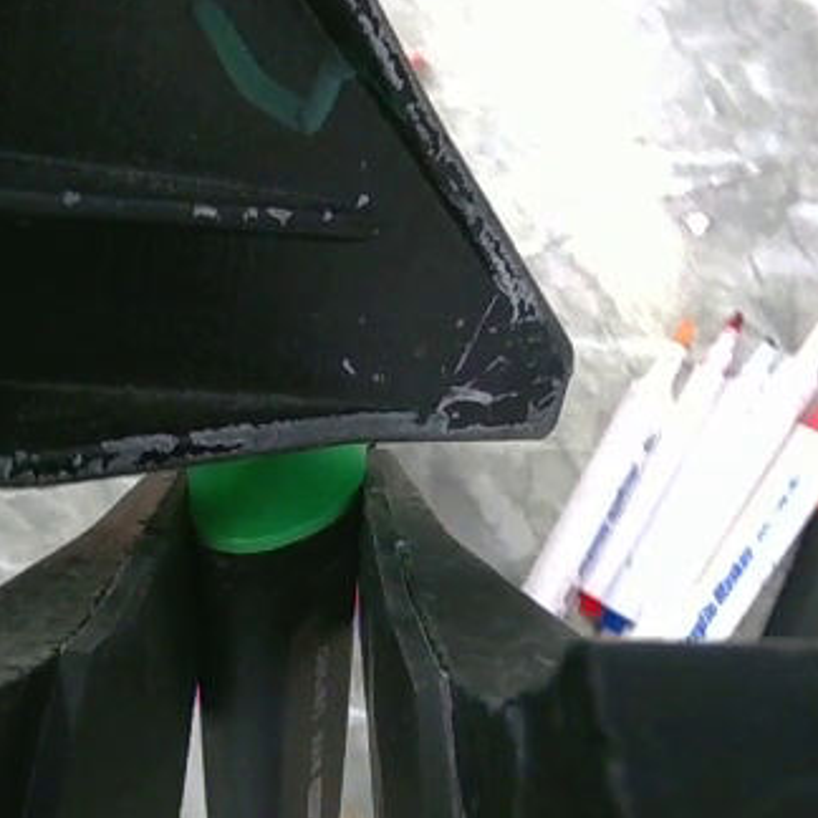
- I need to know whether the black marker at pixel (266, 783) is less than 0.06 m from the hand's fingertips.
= yes
